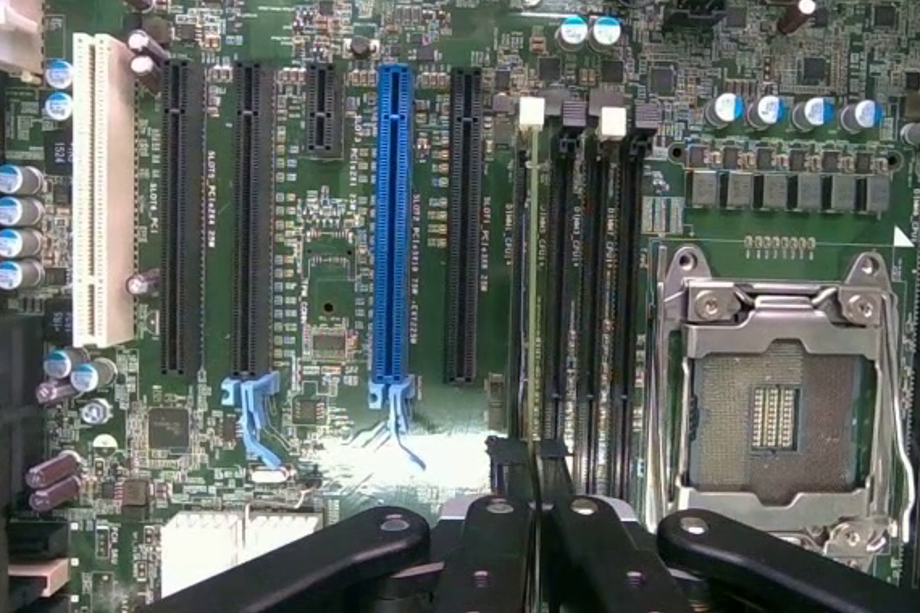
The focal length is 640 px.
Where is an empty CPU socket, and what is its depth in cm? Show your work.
Pixel: (778, 399)
Opposite edges: (770, 280), (794, 532)
Apparent span = √((794 - 770)² + (532 - 280)²) = 253 px
Real span ≈ 7.7 cm
Distance from the camera = focal length × real span / apparent span = 640 × 7.7 / 253 = 19.5 cm
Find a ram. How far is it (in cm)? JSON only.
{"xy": [531, 270], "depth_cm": 18.9}
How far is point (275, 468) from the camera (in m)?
0.19
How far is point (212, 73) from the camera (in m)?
0.19
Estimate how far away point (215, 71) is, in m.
0.19
